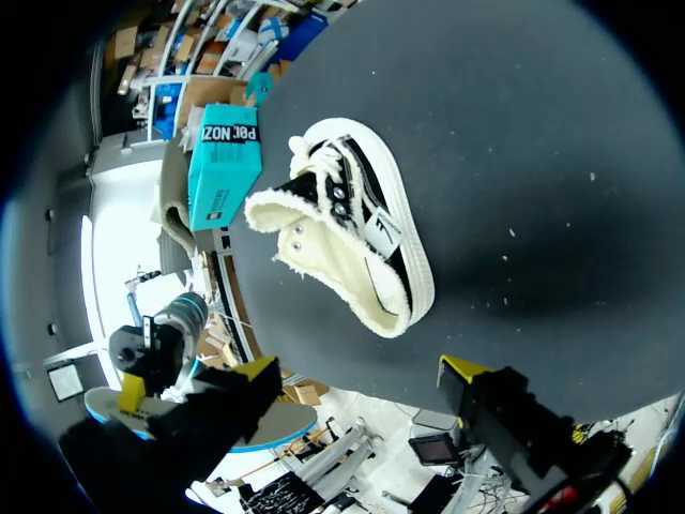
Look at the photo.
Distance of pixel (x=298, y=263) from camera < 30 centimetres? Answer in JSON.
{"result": true}
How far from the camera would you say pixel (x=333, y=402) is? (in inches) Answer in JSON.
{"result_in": 78.9}
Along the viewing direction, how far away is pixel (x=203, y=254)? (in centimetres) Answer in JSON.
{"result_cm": 126.0}
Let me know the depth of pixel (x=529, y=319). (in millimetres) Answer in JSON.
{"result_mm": 154}
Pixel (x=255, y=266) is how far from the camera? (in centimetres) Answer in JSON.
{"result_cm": 55.6}
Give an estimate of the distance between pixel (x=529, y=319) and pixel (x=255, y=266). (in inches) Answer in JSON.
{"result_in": 23.2}
